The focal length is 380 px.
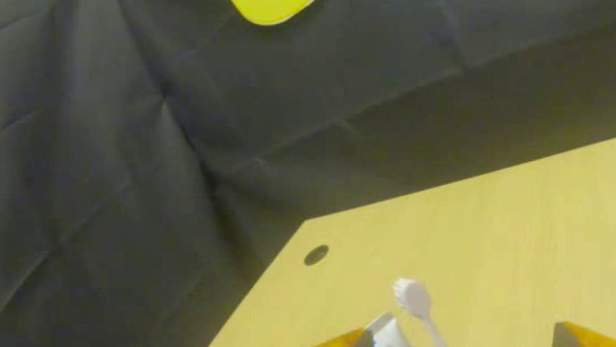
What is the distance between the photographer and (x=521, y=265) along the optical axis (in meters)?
0.33

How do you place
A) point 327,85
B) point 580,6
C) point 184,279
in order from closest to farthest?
point 580,6, point 327,85, point 184,279

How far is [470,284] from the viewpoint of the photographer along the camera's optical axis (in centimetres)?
35.3

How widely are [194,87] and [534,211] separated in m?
0.91

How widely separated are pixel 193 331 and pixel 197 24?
2.878 feet

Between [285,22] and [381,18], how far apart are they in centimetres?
22.7

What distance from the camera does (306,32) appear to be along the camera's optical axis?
70.3 centimetres

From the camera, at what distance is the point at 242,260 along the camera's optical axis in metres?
1.09

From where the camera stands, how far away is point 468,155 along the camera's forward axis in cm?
63.2

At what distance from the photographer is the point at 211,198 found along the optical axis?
1.09 metres

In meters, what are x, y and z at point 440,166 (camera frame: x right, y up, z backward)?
(0.260, 0.017, -0.684)

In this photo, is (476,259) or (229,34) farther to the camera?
(229,34)

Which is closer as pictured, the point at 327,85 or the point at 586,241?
the point at 586,241

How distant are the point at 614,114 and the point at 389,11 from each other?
0.43 m

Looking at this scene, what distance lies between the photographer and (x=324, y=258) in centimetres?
61.4

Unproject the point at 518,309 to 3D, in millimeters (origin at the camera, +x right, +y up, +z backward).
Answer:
(186, -150, -280)

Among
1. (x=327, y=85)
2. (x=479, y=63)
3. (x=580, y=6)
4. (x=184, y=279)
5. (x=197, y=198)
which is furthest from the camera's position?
(x=197, y=198)

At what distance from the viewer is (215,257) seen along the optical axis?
1034 mm

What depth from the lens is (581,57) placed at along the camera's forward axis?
0.40 m

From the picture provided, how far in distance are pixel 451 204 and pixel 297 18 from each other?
51.5cm

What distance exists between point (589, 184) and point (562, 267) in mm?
163

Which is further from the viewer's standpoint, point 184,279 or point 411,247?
point 184,279

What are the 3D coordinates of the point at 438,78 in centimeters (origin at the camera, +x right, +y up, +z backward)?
(21.4, 18.8, -58.0)
